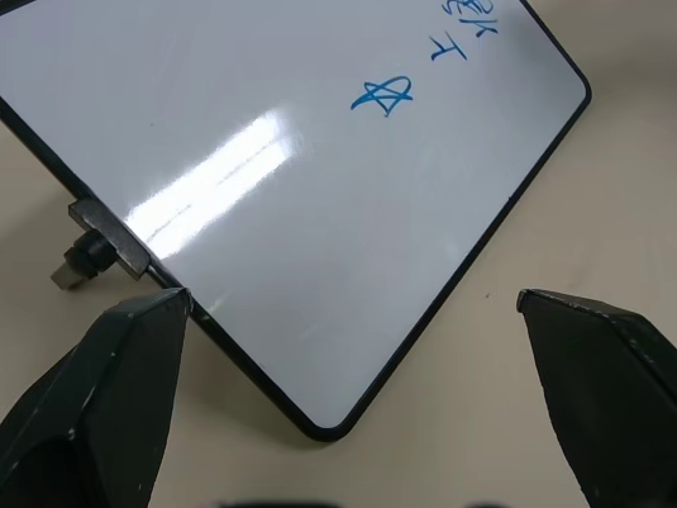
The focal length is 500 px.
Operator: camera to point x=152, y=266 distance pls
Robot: Maybe 0.172 m.
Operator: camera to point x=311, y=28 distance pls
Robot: Maybe 0.236 m.
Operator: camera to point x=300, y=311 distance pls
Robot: Maybe 0.196 m.
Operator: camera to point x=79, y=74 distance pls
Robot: Maybe 0.178 m.
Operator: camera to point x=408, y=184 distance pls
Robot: Maybe 0.238 m.
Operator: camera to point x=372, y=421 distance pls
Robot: Maybe 0.195 m.
